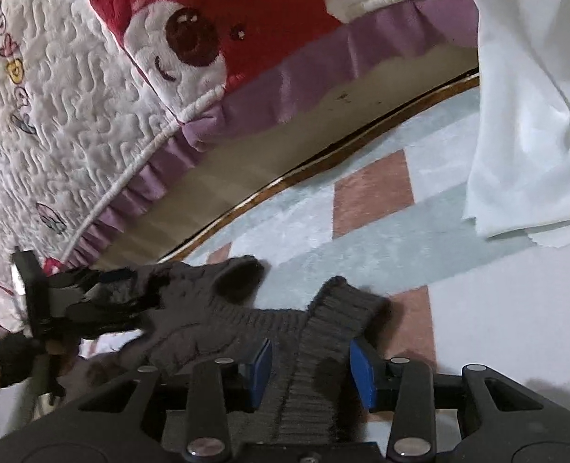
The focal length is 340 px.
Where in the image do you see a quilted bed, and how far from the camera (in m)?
[78, 98], 0.322 m

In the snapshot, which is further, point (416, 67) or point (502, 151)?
point (416, 67)

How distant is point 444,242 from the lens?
184 mm

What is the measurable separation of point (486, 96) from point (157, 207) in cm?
39.8

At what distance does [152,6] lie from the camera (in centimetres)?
21.6

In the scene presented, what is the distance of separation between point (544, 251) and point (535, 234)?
0.012 meters

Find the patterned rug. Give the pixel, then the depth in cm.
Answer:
(523, 318), 12.7 cm

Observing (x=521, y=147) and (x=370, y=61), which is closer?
(x=521, y=147)

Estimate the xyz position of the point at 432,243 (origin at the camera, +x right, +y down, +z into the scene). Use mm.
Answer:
(85, 6, 191)

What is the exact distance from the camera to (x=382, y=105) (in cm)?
30.0

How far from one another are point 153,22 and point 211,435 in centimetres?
27.6

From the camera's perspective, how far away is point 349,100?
302 millimetres

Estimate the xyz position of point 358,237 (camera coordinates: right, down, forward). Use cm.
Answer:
(5.1, 0.4, 24.1)

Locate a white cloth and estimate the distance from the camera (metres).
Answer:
(560,131), 0.152 metres

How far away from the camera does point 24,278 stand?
265 millimetres

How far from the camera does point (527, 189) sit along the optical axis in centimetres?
15.2

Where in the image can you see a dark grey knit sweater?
(237,318)

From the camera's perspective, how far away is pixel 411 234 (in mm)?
206

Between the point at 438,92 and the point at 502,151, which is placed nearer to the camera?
the point at 502,151

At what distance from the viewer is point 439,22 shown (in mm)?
216

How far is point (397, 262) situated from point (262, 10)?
0.206 m
